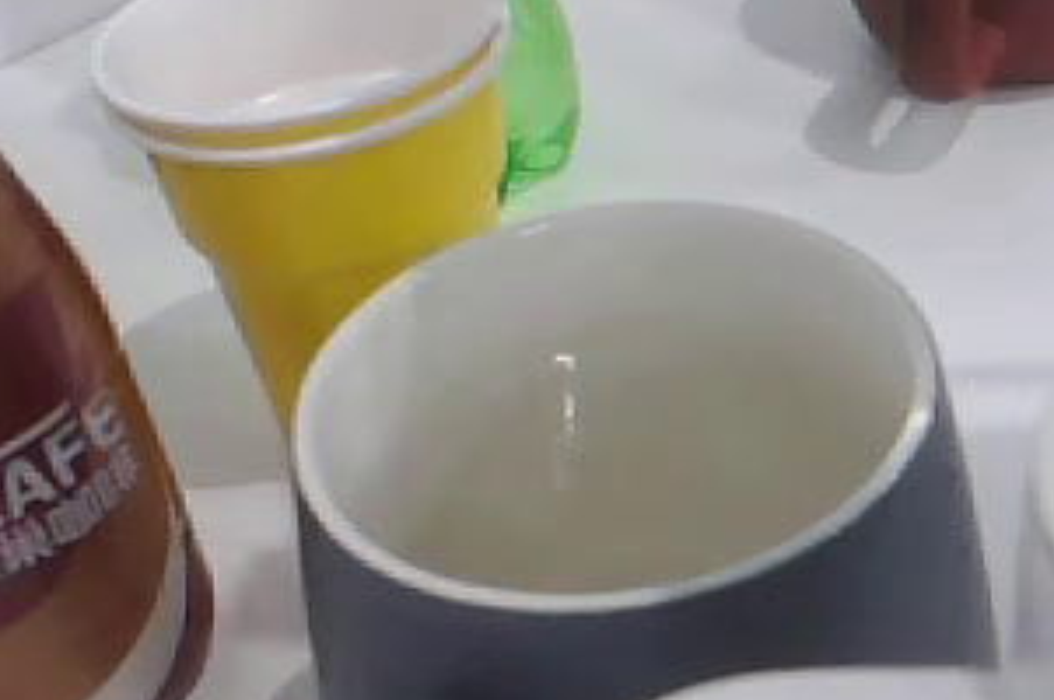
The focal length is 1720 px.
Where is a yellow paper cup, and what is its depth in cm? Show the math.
Location: (250, 117)
Endpoints: (183, 224), (504, 46)
Size in pixels = sqrt((504 - 183)^2 + (224 - 46)^2) = 367 px
True size ≈ 6.3 cm
Depth = focal length * true size / size in pixels = 1720 * 6.3 / 367 = 29.5 cm
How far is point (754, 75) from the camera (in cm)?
43.2
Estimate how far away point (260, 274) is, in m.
0.301
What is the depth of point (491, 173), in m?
0.306
